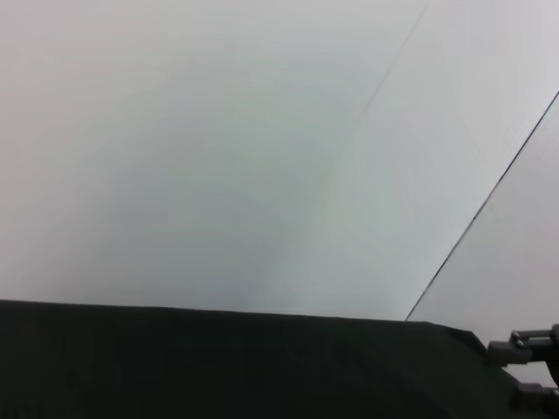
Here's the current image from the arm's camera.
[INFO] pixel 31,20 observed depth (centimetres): 38.0
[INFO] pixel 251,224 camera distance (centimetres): 60.2
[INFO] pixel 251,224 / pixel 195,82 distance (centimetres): 18.7
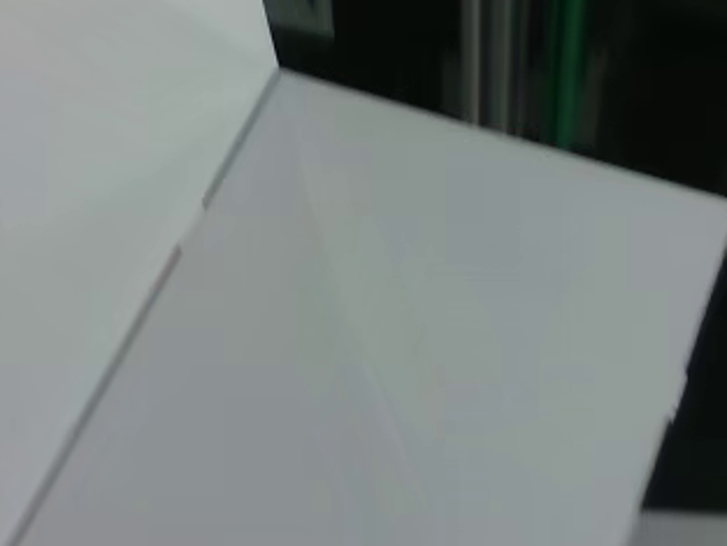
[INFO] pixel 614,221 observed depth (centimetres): 111.6
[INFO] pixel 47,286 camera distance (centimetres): 91.9
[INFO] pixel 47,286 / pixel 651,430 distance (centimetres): 43.7
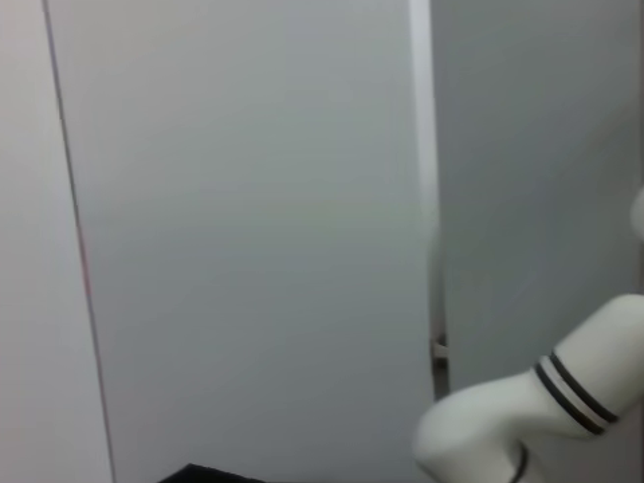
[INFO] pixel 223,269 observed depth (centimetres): 91.7
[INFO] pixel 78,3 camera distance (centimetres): 87.7
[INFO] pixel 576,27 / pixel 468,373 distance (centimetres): 64.1
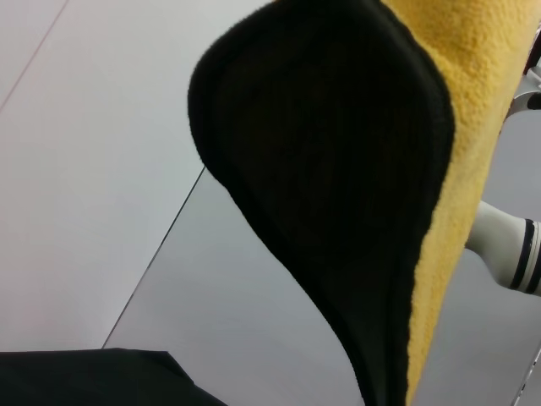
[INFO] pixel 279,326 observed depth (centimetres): 79.5
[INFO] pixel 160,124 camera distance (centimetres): 72.8
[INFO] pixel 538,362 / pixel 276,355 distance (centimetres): 72.6
